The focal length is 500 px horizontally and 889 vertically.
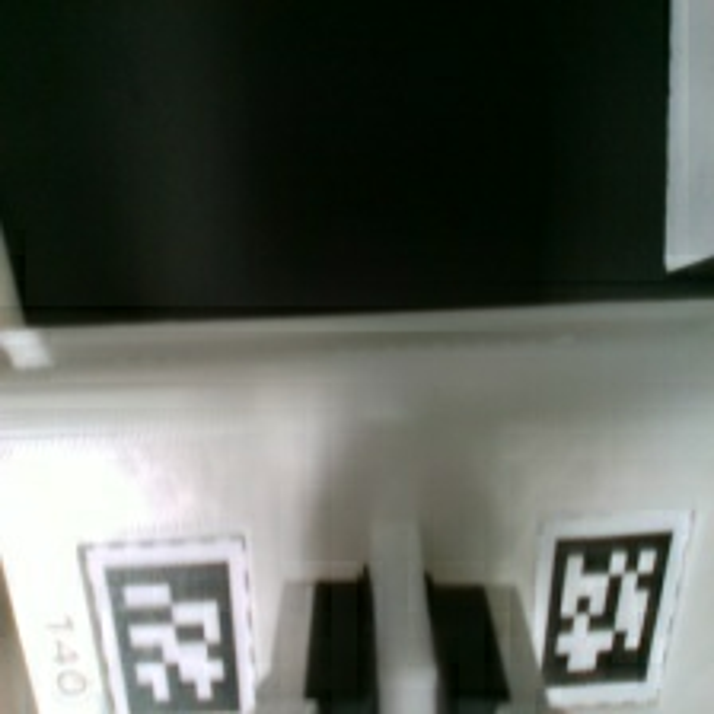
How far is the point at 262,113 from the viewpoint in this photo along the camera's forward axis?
12.2 centimetres

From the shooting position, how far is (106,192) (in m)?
0.125

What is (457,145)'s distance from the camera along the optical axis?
0.410 ft

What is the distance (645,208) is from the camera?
13.0 centimetres

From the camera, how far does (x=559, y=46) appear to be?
12.1 cm

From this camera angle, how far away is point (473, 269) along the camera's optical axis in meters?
0.132

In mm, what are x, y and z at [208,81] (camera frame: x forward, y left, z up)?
(120, 36, 36)

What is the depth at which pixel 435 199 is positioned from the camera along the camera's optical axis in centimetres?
12.8

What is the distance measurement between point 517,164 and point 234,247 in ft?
0.239

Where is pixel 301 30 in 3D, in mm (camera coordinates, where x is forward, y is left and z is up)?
(118, 14, 42)

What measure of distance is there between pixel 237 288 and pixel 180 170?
0.84 inches

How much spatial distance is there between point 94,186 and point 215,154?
3.0 centimetres

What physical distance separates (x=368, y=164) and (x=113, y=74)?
0.201ft

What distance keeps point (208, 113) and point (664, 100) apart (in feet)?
0.365

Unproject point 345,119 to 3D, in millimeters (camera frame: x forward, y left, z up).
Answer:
(123, 4, 32)

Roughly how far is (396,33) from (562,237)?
0.171 ft

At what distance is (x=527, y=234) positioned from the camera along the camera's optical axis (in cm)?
13.1

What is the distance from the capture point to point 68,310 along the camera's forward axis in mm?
132
